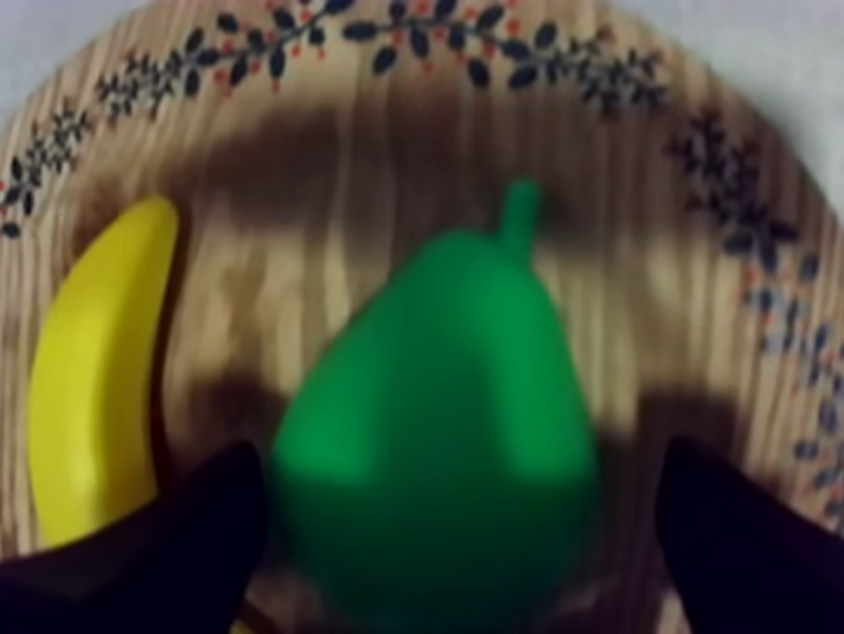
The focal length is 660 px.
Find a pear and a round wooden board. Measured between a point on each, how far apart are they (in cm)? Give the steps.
Pear: at (442, 440), depth ≈ 11.2 cm
Round wooden board: at (406, 203), depth ≈ 15.3 cm
Offset across the image ≈ 5.0 cm
Depth offset = 15.3 − 11.2 = 4.1 cm
Total distance = √(offset across the image² + depth offset²) = √(5.0² + 4.1²) = 6.5 cm
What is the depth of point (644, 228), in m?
0.145
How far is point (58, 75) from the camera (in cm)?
15.0
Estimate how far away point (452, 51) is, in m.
0.145
